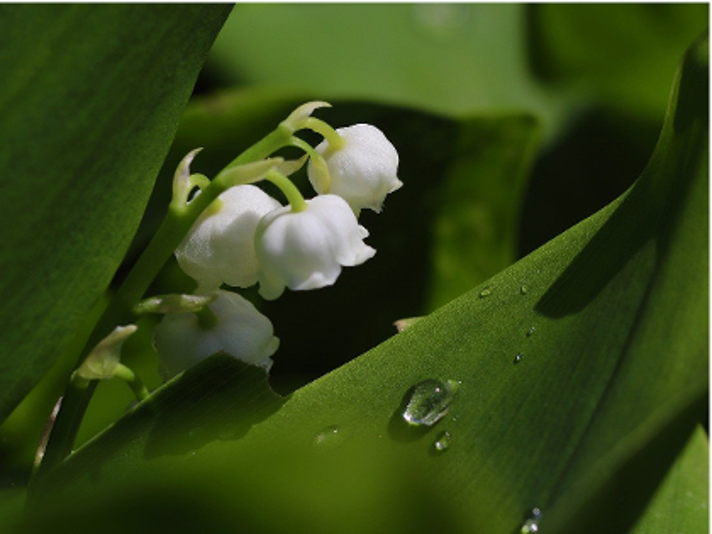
the depth at the curved stem seen at (139, 285) in cm?
=> 8.2 cm
So is the small water bead seen at (429, 402) further from the camera than 20 cm, would you say? Return a boolean.
=> false
Distance of the white bell-shaped flower seen at (216, 336) from the lens in cm?
=> 8.7 cm
Depth to the broad green leaf seen at (507, 424), please. Report lengths in cm.
=> 8.0 cm
Looking at this photo, what's the depth of the flower cluster in cm?
=> 8.2 cm
Calculate the distance from the small water bead seen at (429, 402) to the curved stem seen at (139, 285). Report lengths in cm.
=> 2.0 cm
